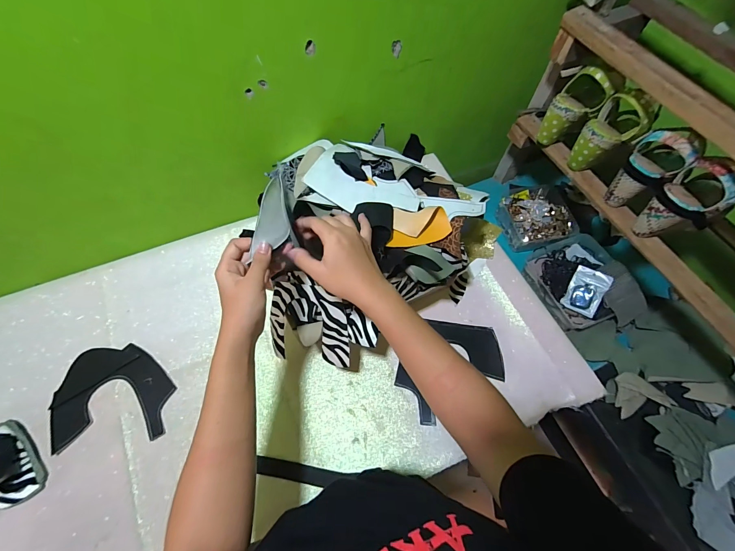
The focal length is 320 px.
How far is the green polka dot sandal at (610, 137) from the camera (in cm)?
58.6
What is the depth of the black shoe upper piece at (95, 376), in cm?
55.8
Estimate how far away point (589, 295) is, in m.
0.715
